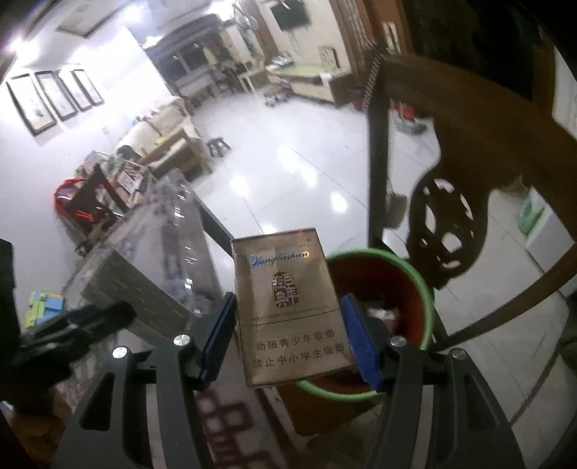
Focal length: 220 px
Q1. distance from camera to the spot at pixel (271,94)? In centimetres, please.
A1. ~273 cm

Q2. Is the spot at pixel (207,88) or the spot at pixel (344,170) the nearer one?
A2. the spot at pixel (344,170)

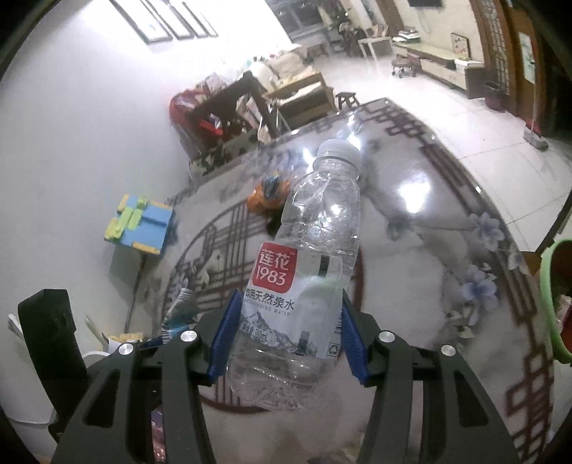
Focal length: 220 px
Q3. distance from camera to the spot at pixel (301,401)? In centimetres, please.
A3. ~9 cm

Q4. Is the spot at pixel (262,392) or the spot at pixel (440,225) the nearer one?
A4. the spot at pixel (262,392)

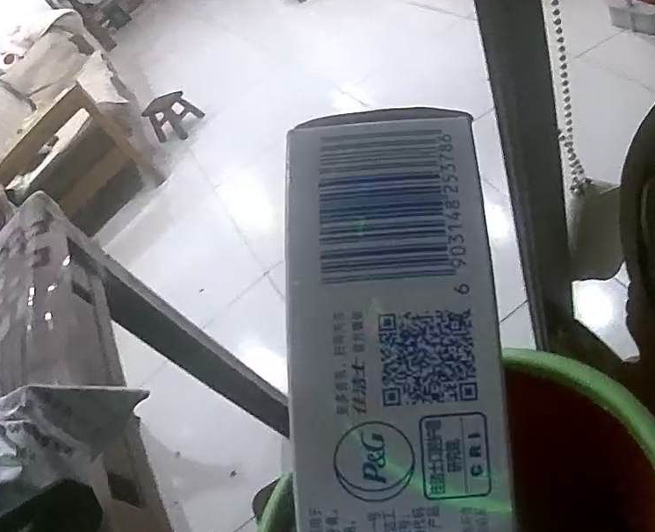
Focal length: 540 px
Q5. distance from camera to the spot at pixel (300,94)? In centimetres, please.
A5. ~213 cm

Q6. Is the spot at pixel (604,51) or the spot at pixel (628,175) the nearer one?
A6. the spot at pixel (628,175)

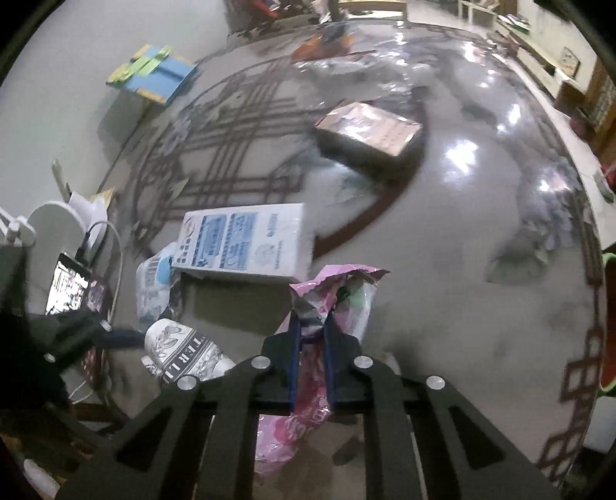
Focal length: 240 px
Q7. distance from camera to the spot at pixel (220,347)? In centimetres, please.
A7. ~18 cm

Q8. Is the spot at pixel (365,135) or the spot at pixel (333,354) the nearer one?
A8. the spot at pixel (333,354)

